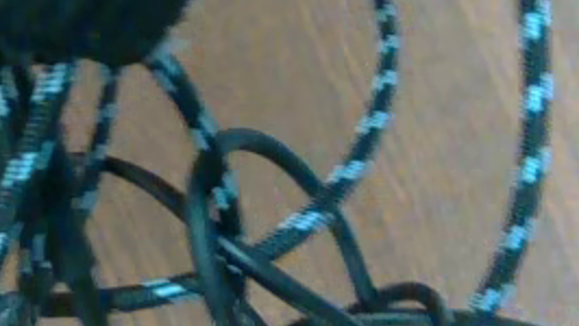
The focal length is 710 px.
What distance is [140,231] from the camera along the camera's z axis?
0.347 metres

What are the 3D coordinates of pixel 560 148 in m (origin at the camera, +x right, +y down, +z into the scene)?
(0.161, -0.011, 0.482)

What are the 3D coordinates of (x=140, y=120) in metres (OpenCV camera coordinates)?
(-0.074, -0.020, 0.347)

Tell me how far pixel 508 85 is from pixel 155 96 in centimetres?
22.6

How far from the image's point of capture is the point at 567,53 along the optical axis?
19.18 inches

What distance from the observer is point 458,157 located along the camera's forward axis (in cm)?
44.3

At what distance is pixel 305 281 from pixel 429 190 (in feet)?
0.307

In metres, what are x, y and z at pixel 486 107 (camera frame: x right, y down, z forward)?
(0.113, -0.035, 0.455)

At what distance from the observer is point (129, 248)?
1.129 feet

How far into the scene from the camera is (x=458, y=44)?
1.460 ft

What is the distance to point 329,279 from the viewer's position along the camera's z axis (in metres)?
0.400

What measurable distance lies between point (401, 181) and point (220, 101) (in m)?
0.118

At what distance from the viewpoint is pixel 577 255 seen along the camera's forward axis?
486 millimetres

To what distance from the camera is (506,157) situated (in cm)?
46.1

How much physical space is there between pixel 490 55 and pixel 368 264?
0.150 m

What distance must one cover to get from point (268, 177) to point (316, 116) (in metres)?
0.044

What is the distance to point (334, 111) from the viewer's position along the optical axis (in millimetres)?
403
